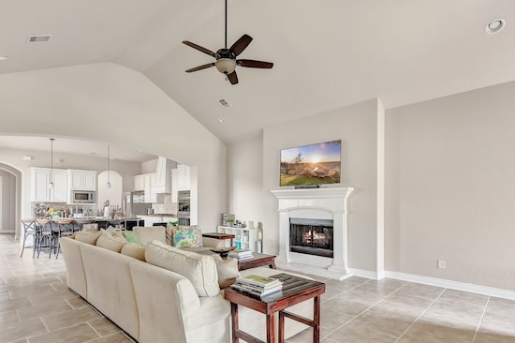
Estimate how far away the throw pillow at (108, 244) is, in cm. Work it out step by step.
Edges: (97, 239), (122, 247)
Real size ≈ 30.8 cm
Size in pixels = √((122 - 97)² + (247 - 239)²) = 26 px
Focal length ≈ 290 px
Depth = focal length · real size / size in pixels = 290 · 30.8 / 26 = 343.5 cm
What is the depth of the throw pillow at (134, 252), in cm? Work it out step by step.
Edges: (121, 248), (145, 257)
Real size ≈ 25.5 cm
Size in pixels = √((145 - 121)² + (257 - 248)²) = 26 px
Depth = focal length · real size / size in pixels = 290 · 25.5 / 26 = 284.4 cm
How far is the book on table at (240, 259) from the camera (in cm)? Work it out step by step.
Edges: (228, 257), (254, 257)
Real size ≈ 36.2 cm
Size in pixels = 254 - 228 = 26 px
Depth = focal length · real size / size in pixels = 290 · 36.2 / 26 = 403.8 cm
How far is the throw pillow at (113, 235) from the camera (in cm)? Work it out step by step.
Edges: (99, 230), (127, 241)
Real size ≈ 40.2 cm
Size in pixels = √((127 - 99)² + (241 - 230)²) = 30 px
Depth = focal length · real size / size in pixels = 290 · 40.2 / 30 = 388.6 cm
